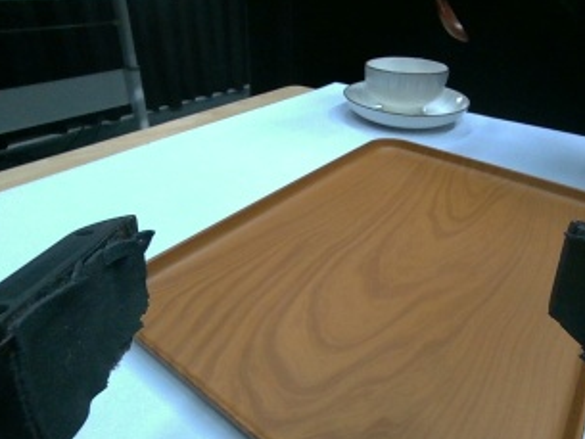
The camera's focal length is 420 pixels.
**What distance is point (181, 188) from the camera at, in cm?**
41.7

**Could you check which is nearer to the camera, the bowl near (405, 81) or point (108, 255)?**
point (108, 255)

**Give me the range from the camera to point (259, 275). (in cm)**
30.1

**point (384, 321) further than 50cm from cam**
No.

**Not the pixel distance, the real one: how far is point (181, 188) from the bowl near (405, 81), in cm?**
32.5

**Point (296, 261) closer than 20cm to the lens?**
No.

